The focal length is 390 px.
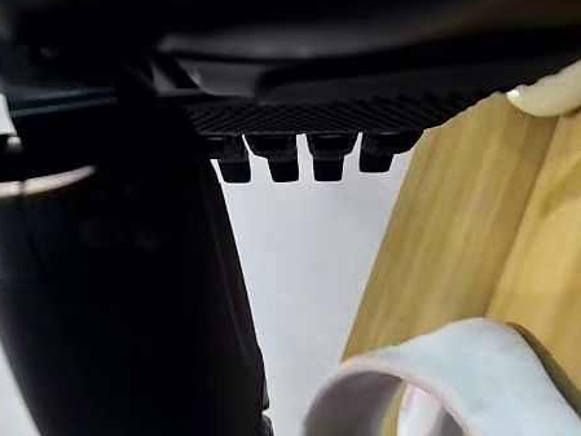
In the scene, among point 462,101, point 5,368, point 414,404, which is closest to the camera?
point 462,101

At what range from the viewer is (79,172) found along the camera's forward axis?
4.8 cm

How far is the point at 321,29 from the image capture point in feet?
0.152

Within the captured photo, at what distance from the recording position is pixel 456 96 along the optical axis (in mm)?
62

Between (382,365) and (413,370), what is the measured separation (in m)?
0.011

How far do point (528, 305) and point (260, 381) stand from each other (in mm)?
119

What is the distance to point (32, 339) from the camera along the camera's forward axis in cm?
5.0

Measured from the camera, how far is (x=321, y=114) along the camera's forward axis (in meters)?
0.066

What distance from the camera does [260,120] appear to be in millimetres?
70

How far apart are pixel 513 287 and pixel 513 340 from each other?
0.181ft

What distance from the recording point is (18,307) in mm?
49

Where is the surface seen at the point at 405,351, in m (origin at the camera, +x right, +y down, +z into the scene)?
(0.036, 0.041, 0.119)

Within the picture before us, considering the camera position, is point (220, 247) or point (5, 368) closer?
point (220, 247)

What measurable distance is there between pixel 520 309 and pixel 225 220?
13.5cm

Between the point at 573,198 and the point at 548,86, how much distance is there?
0.048m

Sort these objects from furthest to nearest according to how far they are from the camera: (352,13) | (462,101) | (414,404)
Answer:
1. (414,404)
2. (462,101)
3. (352,13)

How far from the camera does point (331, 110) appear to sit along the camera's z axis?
2.55 inches

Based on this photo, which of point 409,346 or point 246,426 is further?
point 409,346

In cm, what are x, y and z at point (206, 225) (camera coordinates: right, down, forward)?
(-1.3, 0.1, 6.1)

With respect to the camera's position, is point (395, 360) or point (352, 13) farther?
point (395, 360)

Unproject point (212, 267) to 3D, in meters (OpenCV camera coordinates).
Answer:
(-0.013, 0.008, 0.062)

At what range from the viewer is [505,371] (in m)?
0.104

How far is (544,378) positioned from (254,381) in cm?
8.3
